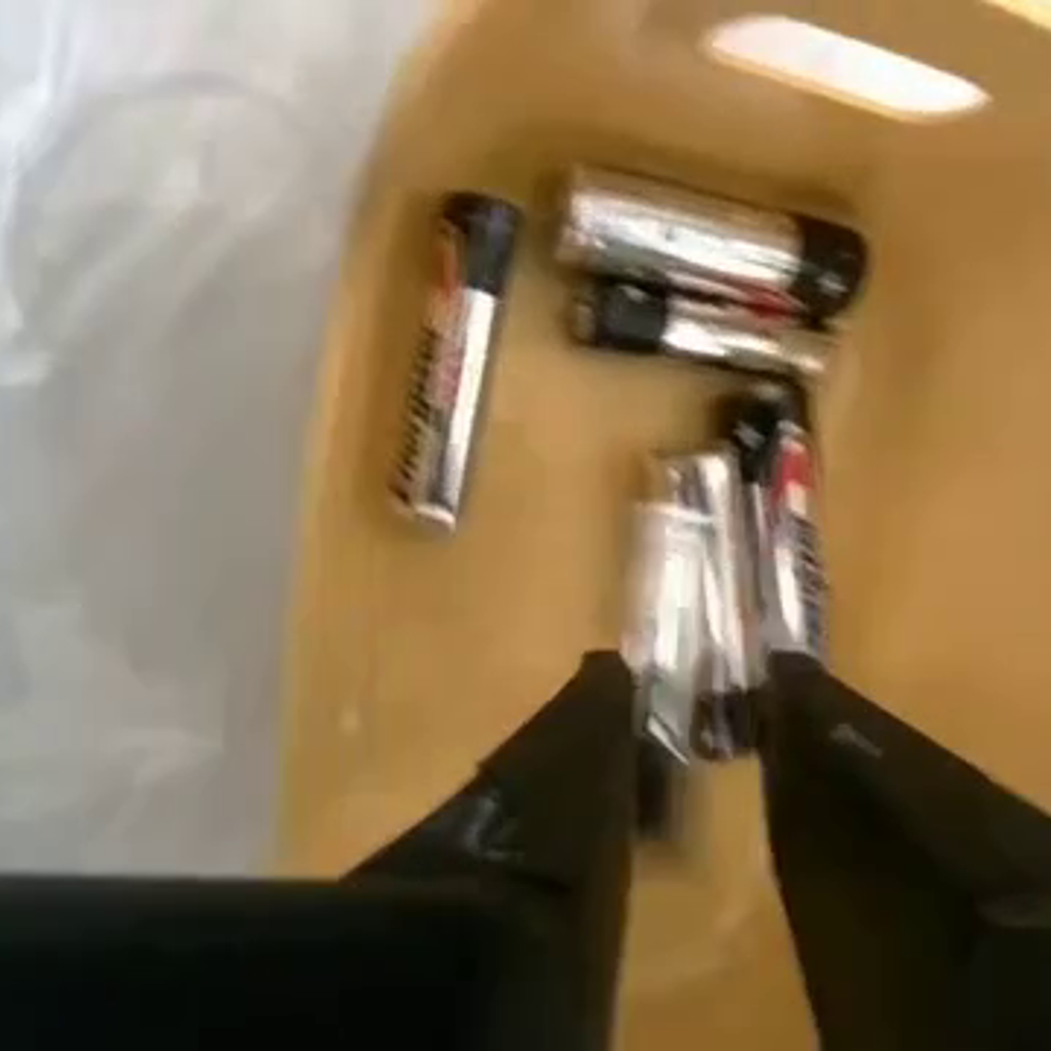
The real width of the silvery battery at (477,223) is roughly 0.01 m.
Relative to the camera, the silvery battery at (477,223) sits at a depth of 0.13 m.
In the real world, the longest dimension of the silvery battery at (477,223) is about 0.05 m.
